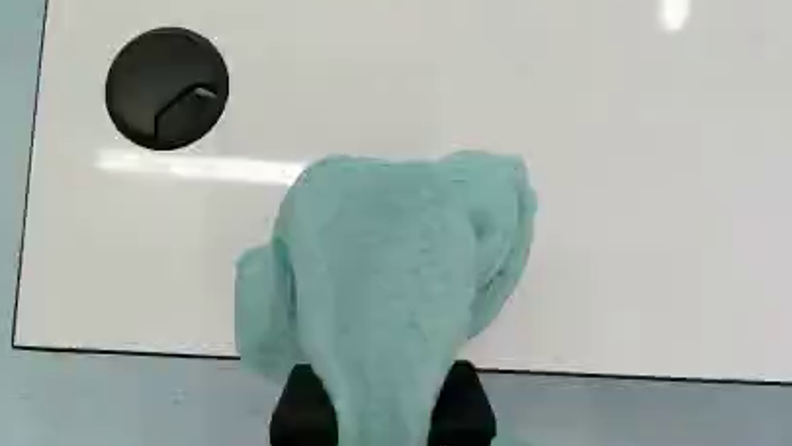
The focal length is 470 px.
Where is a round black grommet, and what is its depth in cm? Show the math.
Pixel: (169, 89)
Opposite edges: (104, 89), (227, 89)
Size in pixels = 227 − 104 = 123 px
True size ≈ 9.0 cm
Depth = focal length × true size / size in pixels = 470 × 9.0 / 123 = 34.4 cm
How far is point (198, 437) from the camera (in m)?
1.051
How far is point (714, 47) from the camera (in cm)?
31.4
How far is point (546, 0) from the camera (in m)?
0.322
